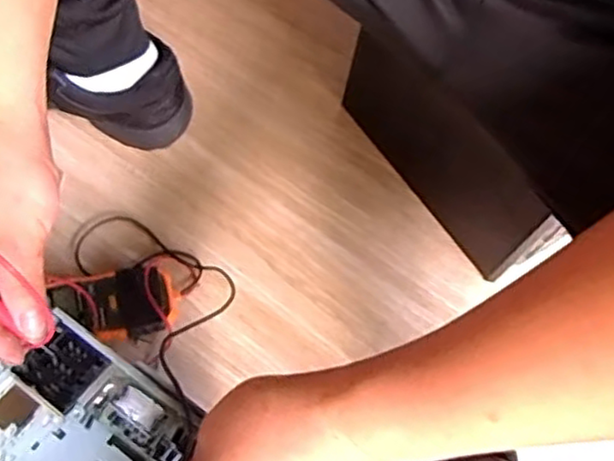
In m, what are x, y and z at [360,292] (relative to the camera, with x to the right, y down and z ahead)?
(0.047, 0.057, 0.626)

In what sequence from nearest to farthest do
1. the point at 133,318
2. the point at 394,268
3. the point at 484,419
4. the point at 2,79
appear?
the point at 484,419, the point at 2,79, the point at 133,318, the point at 394,268

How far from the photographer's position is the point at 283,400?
0.28m

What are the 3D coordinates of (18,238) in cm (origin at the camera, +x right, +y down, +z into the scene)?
(-14.8, 0.4, 33.2)

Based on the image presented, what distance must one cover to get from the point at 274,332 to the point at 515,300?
0.36 meters

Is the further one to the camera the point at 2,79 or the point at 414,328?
the point at 414,328

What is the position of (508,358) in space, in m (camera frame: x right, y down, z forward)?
(0.067, 0.044, 0.237)

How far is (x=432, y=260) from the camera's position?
2.131 ft

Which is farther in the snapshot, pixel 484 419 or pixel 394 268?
pixel 394 268

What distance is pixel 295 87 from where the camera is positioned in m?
0.72

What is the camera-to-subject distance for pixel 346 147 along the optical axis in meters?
0.69

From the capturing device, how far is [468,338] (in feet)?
0.83

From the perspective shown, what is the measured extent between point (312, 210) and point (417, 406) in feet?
1.37

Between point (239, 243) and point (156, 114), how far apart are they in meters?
0.14

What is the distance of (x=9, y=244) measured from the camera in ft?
1.08

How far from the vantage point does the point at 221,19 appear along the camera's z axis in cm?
74.2

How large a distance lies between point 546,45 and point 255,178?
386 millimetres

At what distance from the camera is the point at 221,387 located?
0.57 m

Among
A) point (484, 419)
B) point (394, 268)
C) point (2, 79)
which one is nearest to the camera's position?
point (484, 419)

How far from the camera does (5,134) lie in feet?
1.07

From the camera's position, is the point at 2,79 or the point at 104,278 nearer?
the point at 2,79

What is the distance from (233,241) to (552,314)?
16.75 inches

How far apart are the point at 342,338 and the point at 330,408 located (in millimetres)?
334
